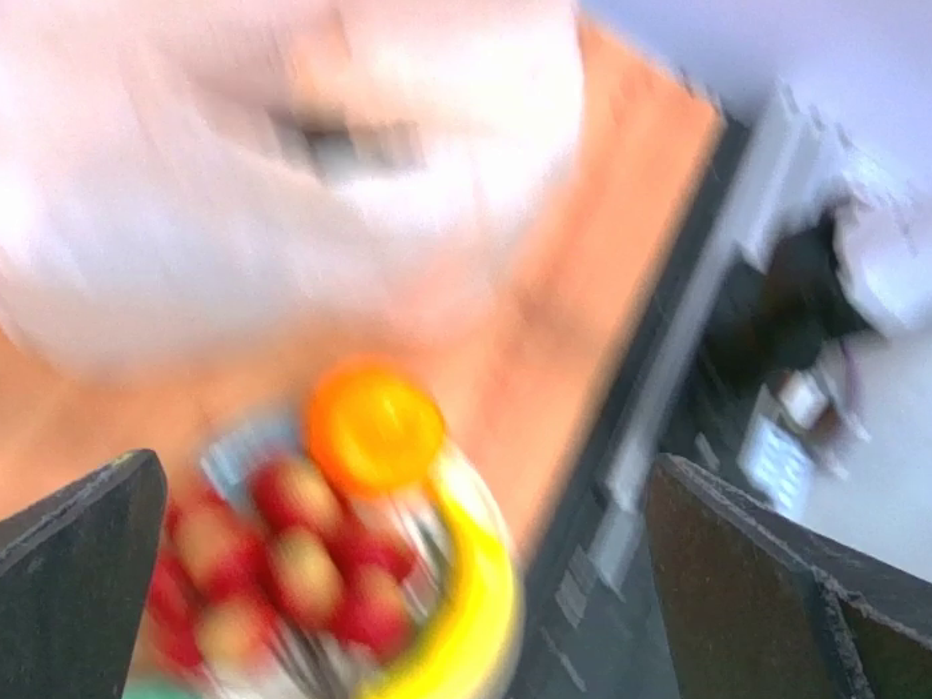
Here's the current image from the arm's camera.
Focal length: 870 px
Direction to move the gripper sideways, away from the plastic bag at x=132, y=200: right.
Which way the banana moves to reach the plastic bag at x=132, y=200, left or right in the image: left.
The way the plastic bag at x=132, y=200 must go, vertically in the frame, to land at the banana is down.
